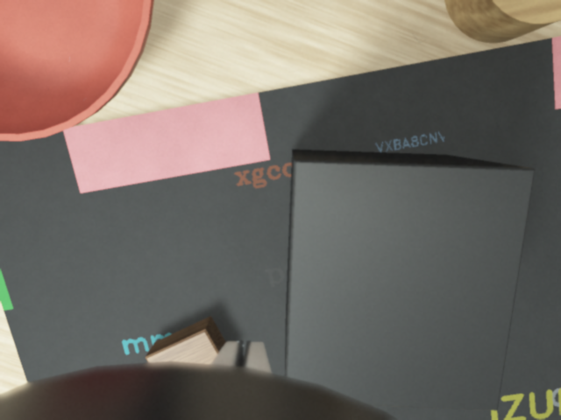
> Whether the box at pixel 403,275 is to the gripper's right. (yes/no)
yes
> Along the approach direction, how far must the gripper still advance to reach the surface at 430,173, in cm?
around 5.7 centimeters
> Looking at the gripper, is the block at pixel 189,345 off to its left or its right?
left
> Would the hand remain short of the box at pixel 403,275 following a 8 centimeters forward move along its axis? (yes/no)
no
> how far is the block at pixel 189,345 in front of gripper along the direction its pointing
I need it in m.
around 0.115 meters
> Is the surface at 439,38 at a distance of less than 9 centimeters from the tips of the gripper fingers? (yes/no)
no
